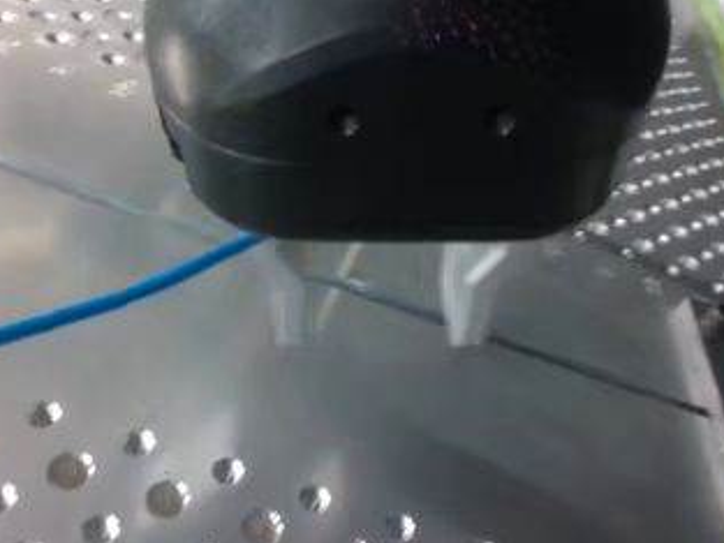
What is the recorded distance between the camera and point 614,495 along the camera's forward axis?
0.602ft

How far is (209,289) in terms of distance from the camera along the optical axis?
0.185 meters

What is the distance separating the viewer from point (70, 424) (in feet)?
0.471

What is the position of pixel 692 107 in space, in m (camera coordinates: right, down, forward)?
(0.186, -0.092, 0.410)

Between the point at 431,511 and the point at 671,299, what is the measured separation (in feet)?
0.481

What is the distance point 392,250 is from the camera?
0.735 feet

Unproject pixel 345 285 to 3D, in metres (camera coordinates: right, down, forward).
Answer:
(-0.005, 0.004, 0.205)

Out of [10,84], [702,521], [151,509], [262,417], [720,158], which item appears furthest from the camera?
[720,158]

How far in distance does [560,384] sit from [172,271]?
0.115 meters

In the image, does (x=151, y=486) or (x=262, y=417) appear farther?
(x=262, y=417)

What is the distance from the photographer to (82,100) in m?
0.223

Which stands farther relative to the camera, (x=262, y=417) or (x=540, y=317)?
(x=540, y=317)

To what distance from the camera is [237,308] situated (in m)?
0.183

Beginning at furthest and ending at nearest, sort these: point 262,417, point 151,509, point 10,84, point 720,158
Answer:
1. point 720,158
2. point 10,84
3. point 262,417
4. point 151,509

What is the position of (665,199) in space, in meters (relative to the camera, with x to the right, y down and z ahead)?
(0.133, -0.031, 0.317)

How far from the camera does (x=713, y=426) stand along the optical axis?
0.714ft

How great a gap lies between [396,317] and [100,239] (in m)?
0.084

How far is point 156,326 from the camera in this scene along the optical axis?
6.68 inches

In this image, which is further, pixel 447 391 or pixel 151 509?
pixel 447 391

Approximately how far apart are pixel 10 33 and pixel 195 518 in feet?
0.601

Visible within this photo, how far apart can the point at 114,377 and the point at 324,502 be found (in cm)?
5.5

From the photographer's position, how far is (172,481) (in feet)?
0.469

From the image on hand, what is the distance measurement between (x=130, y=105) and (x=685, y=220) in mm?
230
